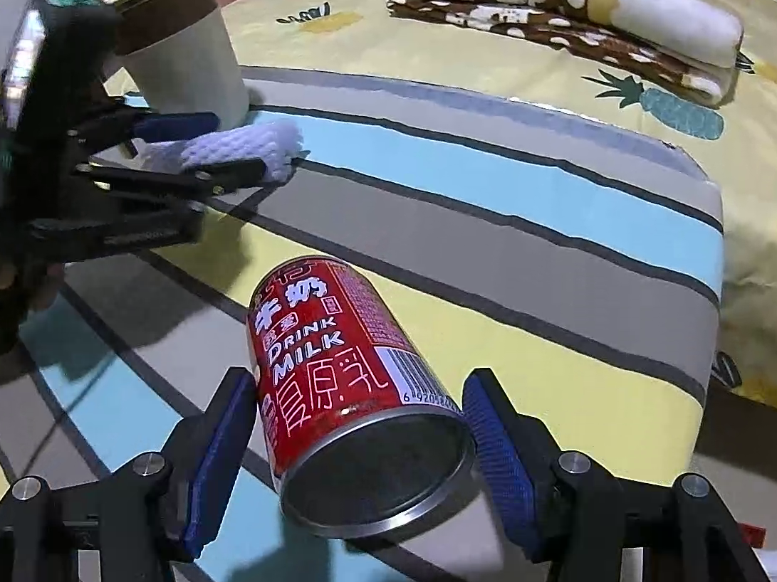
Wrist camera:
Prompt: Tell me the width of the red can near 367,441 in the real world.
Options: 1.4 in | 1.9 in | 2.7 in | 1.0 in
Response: 1.9 in

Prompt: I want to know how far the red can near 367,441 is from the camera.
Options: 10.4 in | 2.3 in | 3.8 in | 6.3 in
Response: 3.8 in

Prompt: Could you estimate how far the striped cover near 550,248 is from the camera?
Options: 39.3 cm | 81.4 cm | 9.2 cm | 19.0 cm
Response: 19.0 cm

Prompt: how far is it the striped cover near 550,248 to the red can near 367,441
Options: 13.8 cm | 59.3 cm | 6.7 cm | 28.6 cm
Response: 13.8 cm

